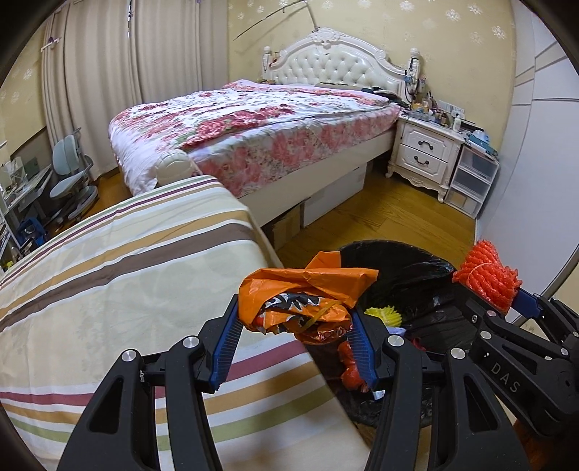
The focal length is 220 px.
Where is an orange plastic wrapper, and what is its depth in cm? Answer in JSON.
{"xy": [306, 303], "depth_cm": 8.8}
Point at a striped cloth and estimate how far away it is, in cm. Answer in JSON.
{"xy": [137, 275], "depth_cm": 18.8}
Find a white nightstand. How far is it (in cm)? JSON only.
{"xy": [427, 149], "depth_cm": 131.2}
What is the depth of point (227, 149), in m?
0.557
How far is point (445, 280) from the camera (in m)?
0.283
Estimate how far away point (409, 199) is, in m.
1.456
